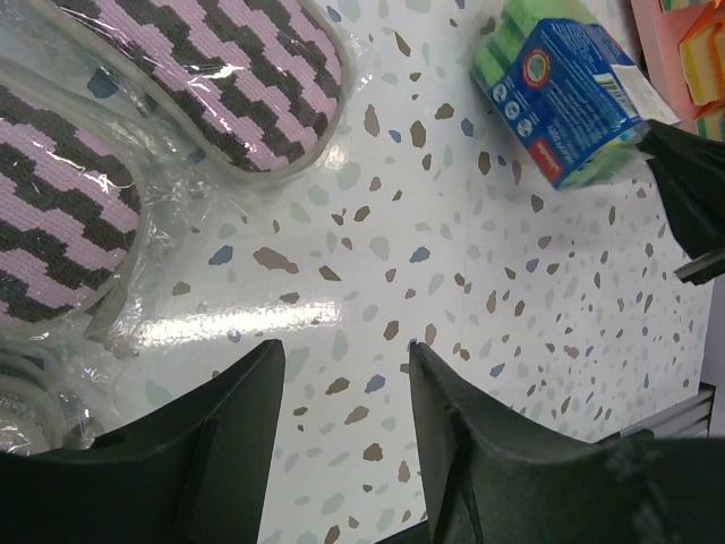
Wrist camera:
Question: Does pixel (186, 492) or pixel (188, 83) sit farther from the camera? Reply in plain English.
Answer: The more distant is pixel (188, 83).

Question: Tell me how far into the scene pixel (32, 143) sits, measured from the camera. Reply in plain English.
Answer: That's 6.3 inches.

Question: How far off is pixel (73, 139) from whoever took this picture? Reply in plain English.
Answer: It's roughly 6.6 inches from the lens.

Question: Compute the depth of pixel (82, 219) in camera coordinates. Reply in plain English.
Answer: It's about 6.7 inches away.

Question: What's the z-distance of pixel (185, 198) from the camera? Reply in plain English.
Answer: It's roughly 9.6 inches from the lens.

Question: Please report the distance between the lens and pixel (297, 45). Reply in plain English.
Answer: It's 8.1 inches away.

